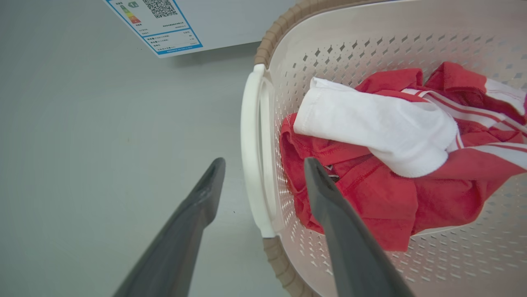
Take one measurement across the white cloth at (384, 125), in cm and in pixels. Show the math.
Real size ≈ 13.0 cm
Edges: (306, 94), (446, 151)
Size in the image = sqrt((446 - 306)^2 + (151 - 94)^2) = 151 px
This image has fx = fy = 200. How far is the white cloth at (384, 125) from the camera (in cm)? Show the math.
Depth = focal length * real size / size in the image = 200 * 13.0 / 151 = 17.2 cm
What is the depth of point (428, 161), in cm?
15.7
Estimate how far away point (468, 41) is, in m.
0.184
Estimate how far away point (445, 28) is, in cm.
17.7
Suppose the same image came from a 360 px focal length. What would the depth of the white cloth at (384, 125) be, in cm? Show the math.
Depth = focal length * real size / size in the image = 360 * 13.0 / 151 = 31.0 cm
